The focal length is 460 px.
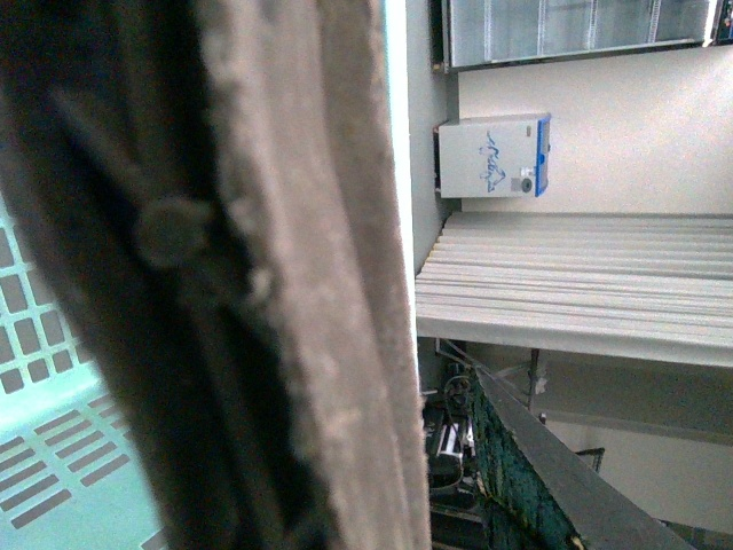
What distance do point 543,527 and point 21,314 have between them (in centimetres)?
31.1

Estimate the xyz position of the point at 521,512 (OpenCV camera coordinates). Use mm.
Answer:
(26, 39, 76)

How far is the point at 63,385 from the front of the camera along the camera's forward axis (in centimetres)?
29.3

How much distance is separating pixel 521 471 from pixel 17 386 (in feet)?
1.021

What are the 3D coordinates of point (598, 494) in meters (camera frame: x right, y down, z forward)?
(0.033, 0.030, 0.064)

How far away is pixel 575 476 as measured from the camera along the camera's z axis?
0.219 ft

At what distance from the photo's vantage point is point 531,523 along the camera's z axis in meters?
0.073

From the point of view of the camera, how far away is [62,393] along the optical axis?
29.2cm

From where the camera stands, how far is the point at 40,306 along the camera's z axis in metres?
0.280

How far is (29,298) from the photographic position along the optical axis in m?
0.275

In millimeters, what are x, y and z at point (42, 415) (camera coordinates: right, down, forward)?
(-207, 86, 290)

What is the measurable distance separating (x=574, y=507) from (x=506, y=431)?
0.016 meters

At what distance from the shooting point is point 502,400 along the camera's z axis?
0.084 meters

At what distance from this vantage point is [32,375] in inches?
11.01

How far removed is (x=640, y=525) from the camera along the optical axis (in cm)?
6.1
